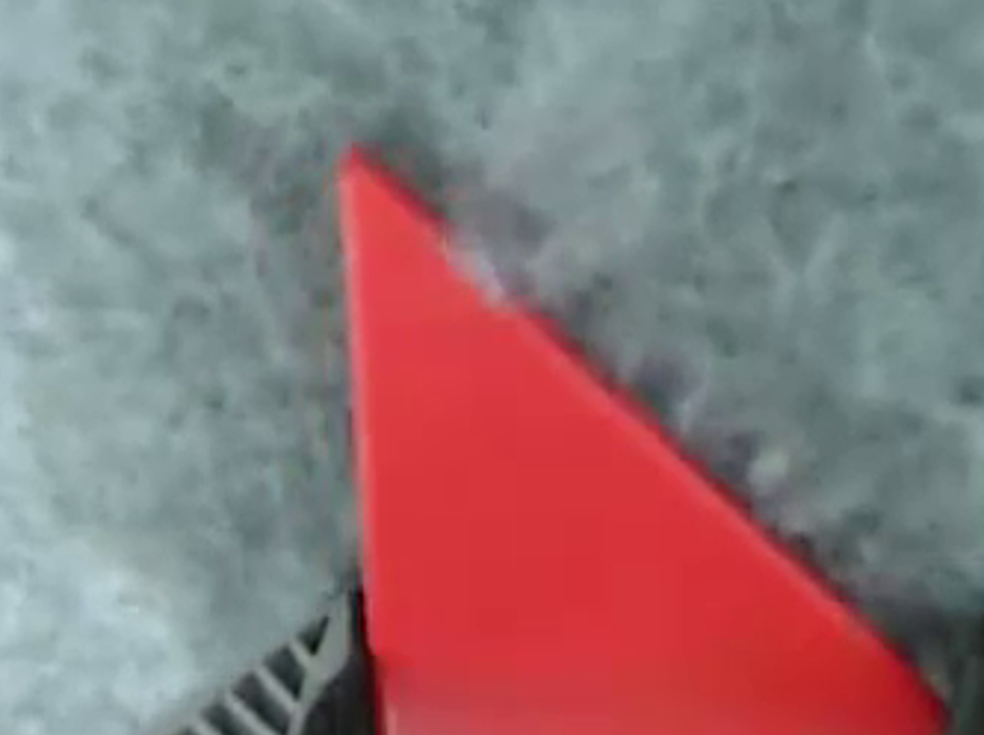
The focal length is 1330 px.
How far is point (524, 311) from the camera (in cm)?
10.3
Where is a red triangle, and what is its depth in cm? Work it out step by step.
Position in the image: (639, 715)
Edges: (376, 665), (871, 632)
Size in the image = √((871 − 376)² + (665 − 632)²) = 496 px
Real size ≈ 4.1 cm
Depth = focal length × real size ÷ size in the image = 1330 × 4.1 ÷ 496 = 11.0 cm
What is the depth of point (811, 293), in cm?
10.5
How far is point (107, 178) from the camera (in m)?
0.102
